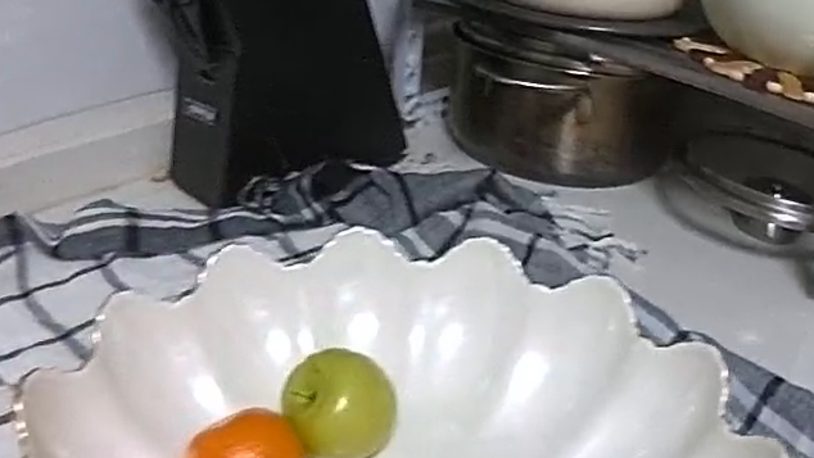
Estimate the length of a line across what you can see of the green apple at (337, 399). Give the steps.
Actual size: about 4.9 cm
Opposite edges: (309, 355), (371, 454)
Apparent size = sqrt((371 - 309)^2 + (454 - 355)^2) = 117 px
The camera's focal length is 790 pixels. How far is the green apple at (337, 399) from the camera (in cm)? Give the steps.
Depth = focal length * actual size / apparent size = 790 * 4.9 / 117 = 33.1 cm
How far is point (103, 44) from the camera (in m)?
0.521
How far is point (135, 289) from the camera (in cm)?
45.2
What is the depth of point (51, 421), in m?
0.275
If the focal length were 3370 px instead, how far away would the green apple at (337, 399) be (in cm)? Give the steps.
Depth = focal length * actual size / apparent size = 3370 * 4.9 / 117 = 141.1 cm
